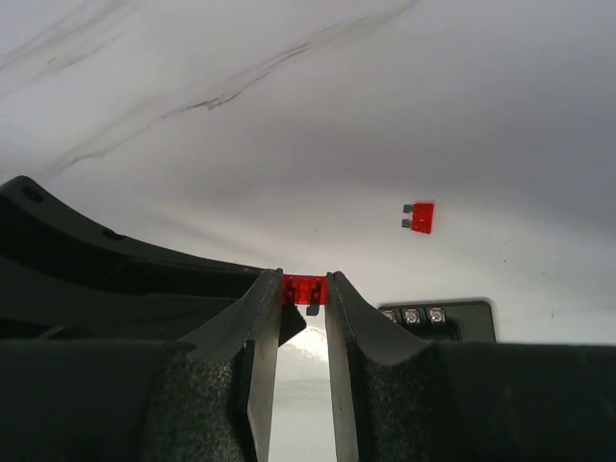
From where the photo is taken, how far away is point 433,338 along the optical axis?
22.6 centimetres

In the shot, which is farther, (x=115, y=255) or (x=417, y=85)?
(x=417, y=85)

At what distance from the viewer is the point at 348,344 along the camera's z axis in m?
0.077

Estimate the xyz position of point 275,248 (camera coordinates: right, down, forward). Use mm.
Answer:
(-26, 11, 281)

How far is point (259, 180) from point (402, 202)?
108 mm

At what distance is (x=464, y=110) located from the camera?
222 mm

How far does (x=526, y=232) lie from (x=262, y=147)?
0.184 m

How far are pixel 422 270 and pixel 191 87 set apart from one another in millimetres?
231

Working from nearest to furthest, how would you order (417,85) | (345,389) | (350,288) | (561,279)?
1. (345,389)
2. (350,288)
3. (561,279)
4. (417,85)

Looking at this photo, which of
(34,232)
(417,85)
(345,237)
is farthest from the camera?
(345,237)

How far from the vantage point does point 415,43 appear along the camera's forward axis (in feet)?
0.759

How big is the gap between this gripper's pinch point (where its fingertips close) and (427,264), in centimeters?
11.7

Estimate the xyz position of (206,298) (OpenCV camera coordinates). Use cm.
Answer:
(-4.0, 2.5, 14.3)

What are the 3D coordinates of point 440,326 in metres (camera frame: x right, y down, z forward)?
(0.078, 0.056, 0.226)

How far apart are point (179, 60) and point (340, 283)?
27.1cm

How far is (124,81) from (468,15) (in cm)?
28.6

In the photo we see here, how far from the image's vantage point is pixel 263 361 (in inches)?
3.27

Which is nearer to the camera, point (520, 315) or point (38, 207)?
point (38, 207)

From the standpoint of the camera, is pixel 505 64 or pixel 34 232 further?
pixel 505 64

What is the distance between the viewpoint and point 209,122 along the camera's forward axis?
11.82 inches

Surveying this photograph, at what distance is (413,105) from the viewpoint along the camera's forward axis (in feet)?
0.767

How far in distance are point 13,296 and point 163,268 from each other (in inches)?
2.13

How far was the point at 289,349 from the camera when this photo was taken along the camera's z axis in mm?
281

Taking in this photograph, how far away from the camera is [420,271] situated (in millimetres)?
238

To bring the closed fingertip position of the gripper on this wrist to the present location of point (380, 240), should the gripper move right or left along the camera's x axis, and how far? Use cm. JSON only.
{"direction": "right", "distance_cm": 5.1}

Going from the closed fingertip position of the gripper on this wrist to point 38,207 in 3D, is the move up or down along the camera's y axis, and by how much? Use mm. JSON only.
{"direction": "up", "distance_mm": 28}

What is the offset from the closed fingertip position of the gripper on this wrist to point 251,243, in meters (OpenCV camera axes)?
(-0.039, -0.011, 0.141)
